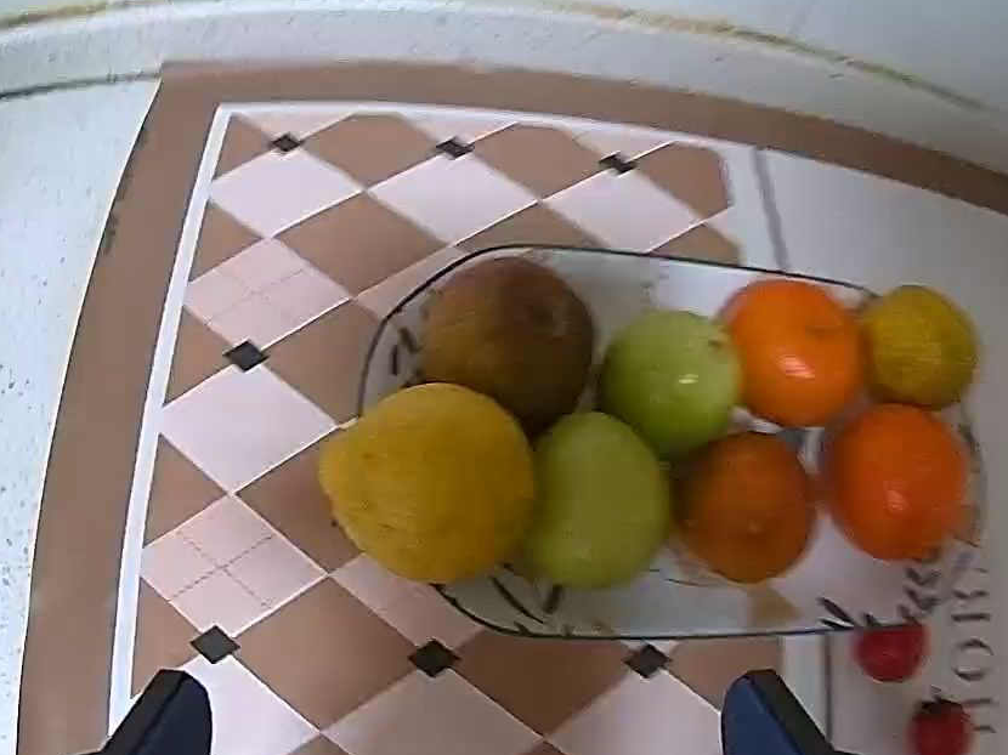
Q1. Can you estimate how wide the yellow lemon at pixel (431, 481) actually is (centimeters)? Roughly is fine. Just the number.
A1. 6

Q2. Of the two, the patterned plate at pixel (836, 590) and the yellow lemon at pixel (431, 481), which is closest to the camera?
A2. yellow lemon

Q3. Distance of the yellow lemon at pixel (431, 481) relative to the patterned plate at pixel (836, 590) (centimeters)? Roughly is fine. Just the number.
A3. 18

